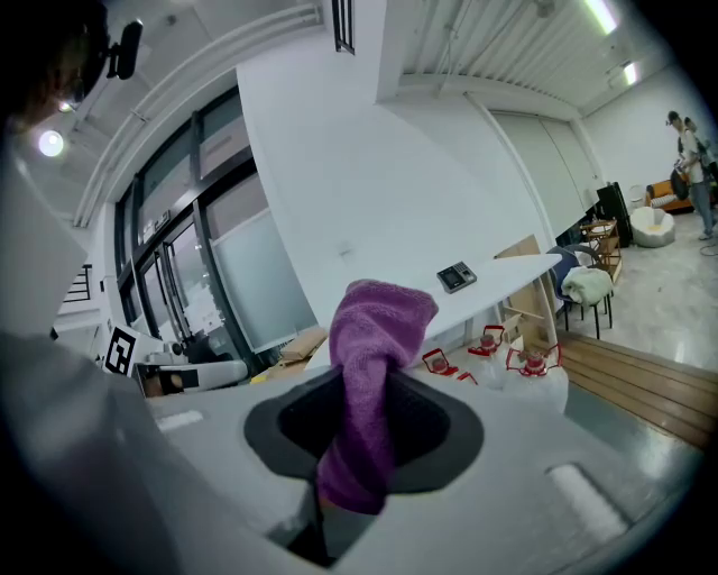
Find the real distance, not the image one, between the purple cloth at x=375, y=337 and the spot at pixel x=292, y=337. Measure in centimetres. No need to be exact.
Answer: ~163 centimetres
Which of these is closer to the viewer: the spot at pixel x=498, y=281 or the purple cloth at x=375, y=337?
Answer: the purple cloth at x=375, y=337
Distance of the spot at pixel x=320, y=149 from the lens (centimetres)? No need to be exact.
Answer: ~113 centimetres
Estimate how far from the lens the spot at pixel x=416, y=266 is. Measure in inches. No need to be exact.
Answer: ~47 inches
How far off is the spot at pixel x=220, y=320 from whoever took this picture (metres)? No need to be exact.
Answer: ~1.45 metres
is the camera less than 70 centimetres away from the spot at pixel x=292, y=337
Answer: no
